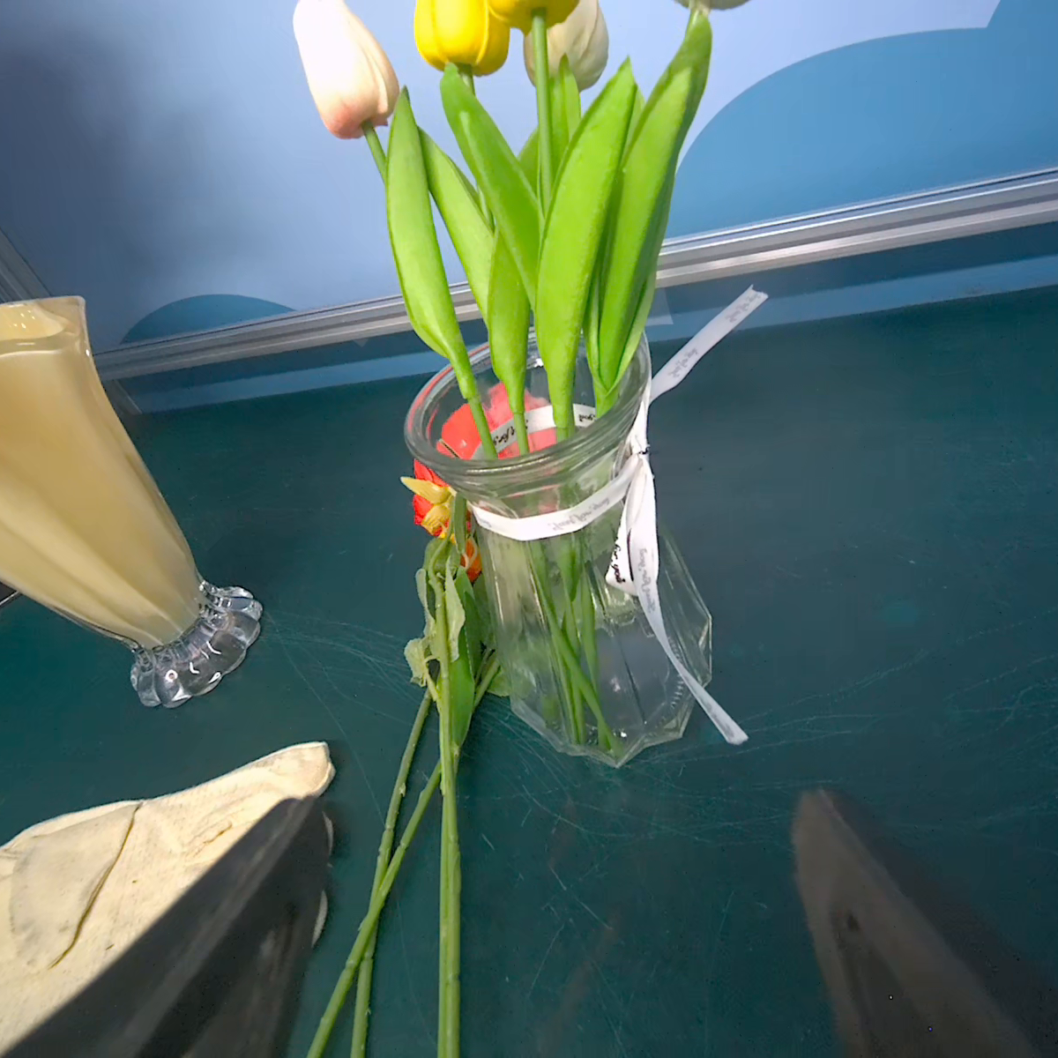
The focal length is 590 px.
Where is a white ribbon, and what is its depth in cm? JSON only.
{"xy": [632, 575], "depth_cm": 23.2}
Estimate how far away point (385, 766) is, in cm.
33.7
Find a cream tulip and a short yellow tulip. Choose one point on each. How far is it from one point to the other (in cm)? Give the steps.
Cream tulip: pixel (350, 75), depth ~ 23.0 cm
Short yellow tulip: pixel (462, 34), depth ~ 21.5 cm
Difference across the image ~ 4.6 cm
Depth difference = 23.0 - 21.5 = 1.5 cm
Total distance = sqrt(difference across the image**2 + depth difference**2) = sqrt(4.6**2 + 1.5**2) = 4.8 cm
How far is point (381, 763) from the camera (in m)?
0.341
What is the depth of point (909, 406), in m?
0.438
